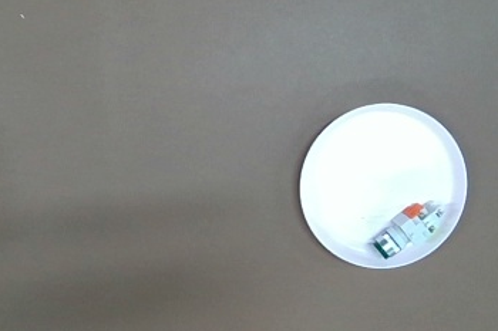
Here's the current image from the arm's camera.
[request] Width of the white plate located at (x=384, y=158) greater than 46 centimetres?
1: No 2: Yes
[reply] 1
